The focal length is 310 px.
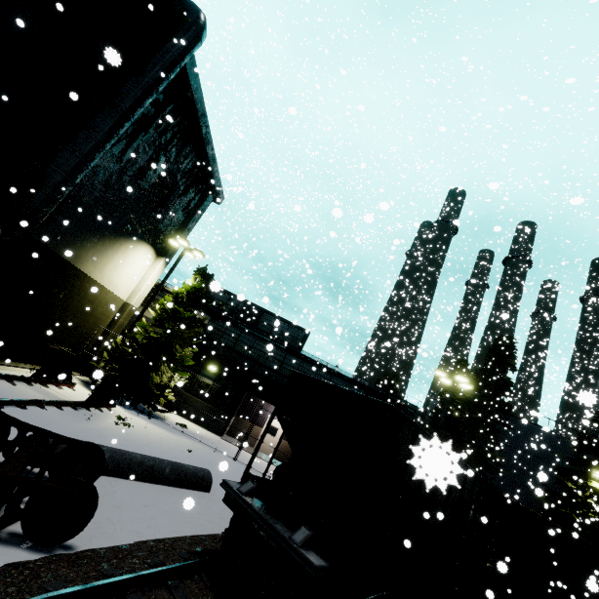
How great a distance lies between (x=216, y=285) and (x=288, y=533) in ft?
15.5

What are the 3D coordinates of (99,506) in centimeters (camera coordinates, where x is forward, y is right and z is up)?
(679, -434, -452)

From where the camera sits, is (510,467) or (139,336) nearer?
(139,336)

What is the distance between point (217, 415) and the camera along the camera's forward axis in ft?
72.7

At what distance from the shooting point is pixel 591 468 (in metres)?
24.2

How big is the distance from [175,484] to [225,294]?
19.7m

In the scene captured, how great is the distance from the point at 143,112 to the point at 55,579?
55.5 feet

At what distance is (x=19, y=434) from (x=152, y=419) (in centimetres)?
1137

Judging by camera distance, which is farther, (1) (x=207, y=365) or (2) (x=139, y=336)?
(1) (x=207, y=365)

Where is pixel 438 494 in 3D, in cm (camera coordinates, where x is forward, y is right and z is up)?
(803, 363, -509)

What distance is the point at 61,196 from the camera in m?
10.7

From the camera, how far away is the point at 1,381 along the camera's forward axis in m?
11.0

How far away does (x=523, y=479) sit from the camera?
30161 millimetres

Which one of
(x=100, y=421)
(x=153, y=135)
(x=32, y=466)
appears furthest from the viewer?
(x=153, y=135)

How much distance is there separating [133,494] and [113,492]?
0.54 metres

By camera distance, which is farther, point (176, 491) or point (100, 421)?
point (100, 421)

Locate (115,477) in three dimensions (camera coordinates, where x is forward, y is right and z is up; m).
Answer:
(8.42, -4.96, -4.82)

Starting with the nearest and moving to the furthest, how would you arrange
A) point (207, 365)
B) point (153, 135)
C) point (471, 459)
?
point (153, 135) < point (207, 365) < point (471, 459)

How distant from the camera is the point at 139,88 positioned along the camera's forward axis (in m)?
11.8

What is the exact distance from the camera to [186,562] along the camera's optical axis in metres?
5.67

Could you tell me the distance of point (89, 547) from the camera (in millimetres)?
5444

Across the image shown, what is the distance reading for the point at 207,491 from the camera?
10560 mm

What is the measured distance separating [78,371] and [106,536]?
16.1 metres
